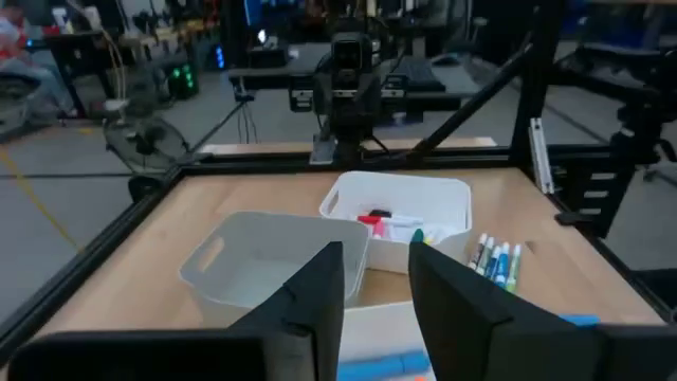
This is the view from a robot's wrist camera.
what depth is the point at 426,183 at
52.5 cm
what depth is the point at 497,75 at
64.6 cm
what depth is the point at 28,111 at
340.2 cm
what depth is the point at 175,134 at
246.5 cm
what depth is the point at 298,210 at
60.4 cm
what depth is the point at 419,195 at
53.7 cm
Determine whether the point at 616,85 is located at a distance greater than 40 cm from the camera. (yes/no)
yes
